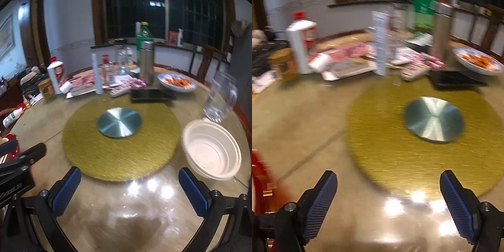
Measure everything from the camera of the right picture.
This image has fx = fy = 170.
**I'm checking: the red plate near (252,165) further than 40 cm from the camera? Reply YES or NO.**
NO

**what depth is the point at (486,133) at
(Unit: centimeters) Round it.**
28 cm

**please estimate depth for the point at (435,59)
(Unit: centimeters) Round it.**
46 cm

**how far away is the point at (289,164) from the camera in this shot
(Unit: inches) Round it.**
11 in

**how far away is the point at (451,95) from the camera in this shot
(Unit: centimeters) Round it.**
36 cm

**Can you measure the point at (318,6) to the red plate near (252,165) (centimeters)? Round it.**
169 cm

